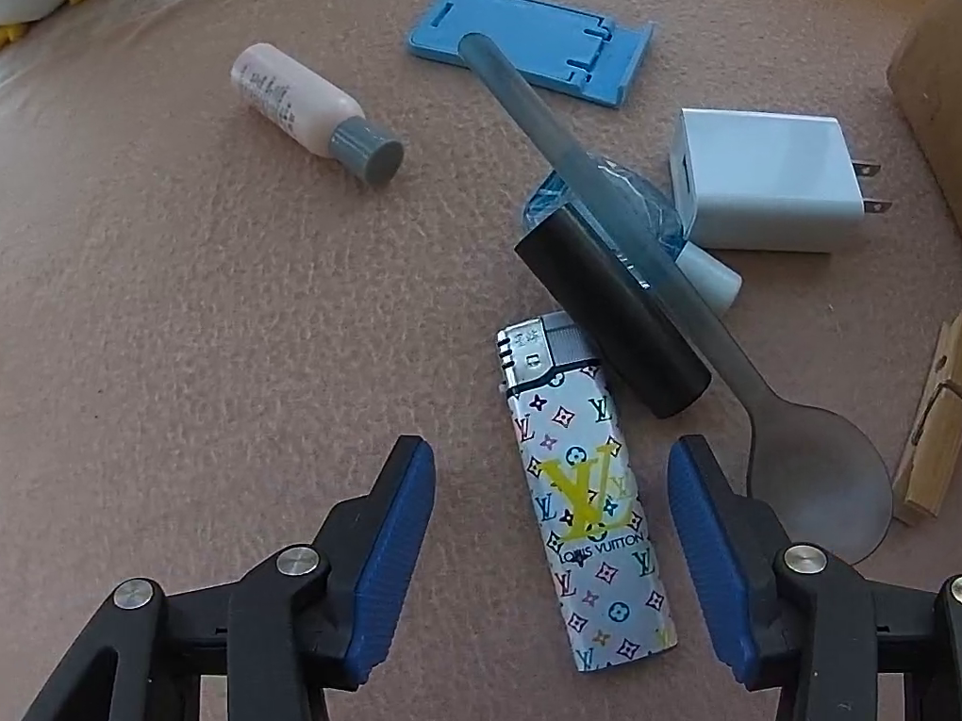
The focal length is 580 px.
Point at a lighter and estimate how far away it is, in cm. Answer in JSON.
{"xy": [588, 502], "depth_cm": 11.5}
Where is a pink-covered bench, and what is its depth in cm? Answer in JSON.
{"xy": [92, 427], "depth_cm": 12.7}
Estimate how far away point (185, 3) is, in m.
0.198
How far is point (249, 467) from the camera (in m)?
0.126
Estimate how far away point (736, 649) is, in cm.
6.6
